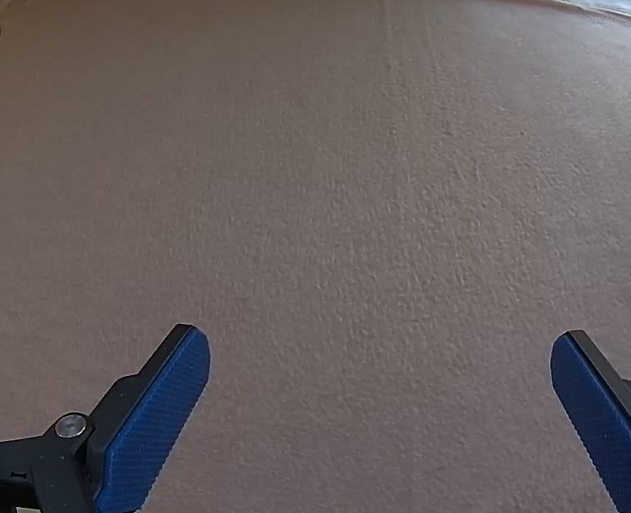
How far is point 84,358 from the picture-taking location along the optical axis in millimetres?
225

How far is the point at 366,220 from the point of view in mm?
258

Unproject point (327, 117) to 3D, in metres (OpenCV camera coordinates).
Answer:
(0.007, -0.091, 0.292)

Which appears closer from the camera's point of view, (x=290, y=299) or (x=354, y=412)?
(x=354, y=412)

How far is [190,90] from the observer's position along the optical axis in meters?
0.306

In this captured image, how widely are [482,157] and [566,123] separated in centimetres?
8.4

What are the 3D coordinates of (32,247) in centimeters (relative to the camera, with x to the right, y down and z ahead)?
(-18.3, 0.0, 25.4)

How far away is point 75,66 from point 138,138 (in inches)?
4.75

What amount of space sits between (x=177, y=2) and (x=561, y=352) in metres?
0.408

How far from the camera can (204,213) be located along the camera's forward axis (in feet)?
0.860

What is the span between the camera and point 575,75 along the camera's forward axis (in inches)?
12.26

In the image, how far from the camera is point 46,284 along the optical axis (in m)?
0.244

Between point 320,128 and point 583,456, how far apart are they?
0.827 ft

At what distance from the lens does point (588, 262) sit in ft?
0.792

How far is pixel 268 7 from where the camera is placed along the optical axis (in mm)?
349

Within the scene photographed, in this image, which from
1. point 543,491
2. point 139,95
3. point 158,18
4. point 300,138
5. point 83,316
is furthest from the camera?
point 158,18

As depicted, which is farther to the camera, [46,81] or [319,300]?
[46,81]
